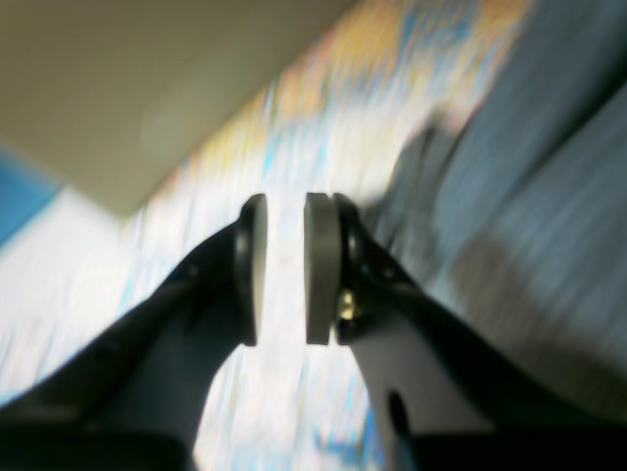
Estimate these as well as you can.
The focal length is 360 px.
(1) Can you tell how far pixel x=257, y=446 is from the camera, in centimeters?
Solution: Pixel x=257, y=446 sits about 33.0 cm away.
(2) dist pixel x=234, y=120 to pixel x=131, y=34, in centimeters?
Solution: Straight line: 16.2 cm.
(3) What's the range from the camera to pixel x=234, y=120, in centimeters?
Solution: Close to 50.4 cm.
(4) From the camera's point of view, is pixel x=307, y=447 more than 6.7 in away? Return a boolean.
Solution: true
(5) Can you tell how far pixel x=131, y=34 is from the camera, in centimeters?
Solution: Estimated at 37.5 cm.
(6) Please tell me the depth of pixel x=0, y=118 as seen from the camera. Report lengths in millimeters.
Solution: It's about 348 mm away.
